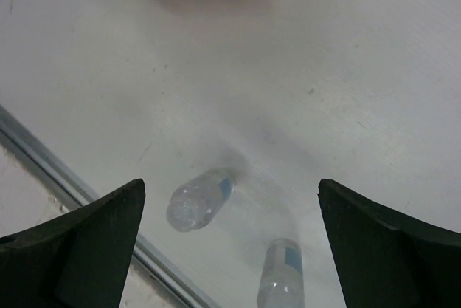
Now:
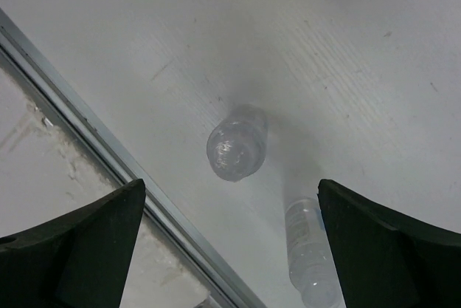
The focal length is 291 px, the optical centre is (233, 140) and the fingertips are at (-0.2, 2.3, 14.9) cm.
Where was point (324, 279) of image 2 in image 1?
[284, 306]
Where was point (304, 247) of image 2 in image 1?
[268, 280]
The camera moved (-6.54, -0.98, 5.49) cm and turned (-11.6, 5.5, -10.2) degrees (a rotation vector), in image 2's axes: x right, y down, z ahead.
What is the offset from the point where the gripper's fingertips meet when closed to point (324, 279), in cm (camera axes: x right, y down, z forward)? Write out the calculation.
Same point in image 1: (284, 306)
Lens distortion: small
With the camera's turn undone = (284, 306) rotated by (11.6, -5.5, 10.2) degrees = (230, 238)
Shift in x = 230 − 324 = -94 px
Pixels from centre = 230 − 233 = -3 px
Depth = (focal length × move right − pixels from centre × move ahead) ÷ shift = (291 × (-6.54) − (-3) × 5.49) ÷ (-94) = (-1903.14 − (-16.47)) ÷ (-94) = -1886.67 ÷ (-94) = 20.1 cm
Right of the camera = (x − centre x) × depth ÷ focal length = (324 − 233) × 20.1 ÷ 291 = 6.3 cm
Down from the camera = (y − centre y) × depth ÷ focal length = (279 − 140) × 20.1 ÷ 291 = 9.6 cm
From the fingertips = (right, down, depth) − fingertips = (6.3, 9.6, 20.1) − (-0.2, 2.3, 14.9) = (6.5, 7.3, 5.2) cm
Between the fingers? no
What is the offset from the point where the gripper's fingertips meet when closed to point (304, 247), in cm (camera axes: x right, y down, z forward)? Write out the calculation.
Same point in image 1: (268, 280)
Lens distortion: small
With the camera's turn undone = (268, 280) rotated by (11.6, -5.5, 10.2) degrees = (220, 214)
Shift in x = 220 − 304 = -84 px
Pixels from centre = 220 − 233 = -13 px
Depth = (focal length × move right − pixels from centre × move ahead) ÷ shift = (291 × (-6.54) − (-13) × 5.49) ÷ (-84) = (-1903.14 − (-71.37)) ÷ (-84) = -1831.77 ÷ (-84) = 21.8 cm
Right of the camera = (x − centre x) × depth ÷ focal length = (304 − 233) × 21.8 ÷ 291 = 5.3 cm
Down from the camera = (y − centre y) × depth ÷ focal length = (247 − 140) × 21.8 ÷ 291 = 8.0 cm
From the fingertips = (right, down, depth) − fingertips = (5.3, 8.0, 21.8) − (-0.2, 2.3, 14.9) = (5.5, 5.7, 6.9) cm
Between the fingers? no
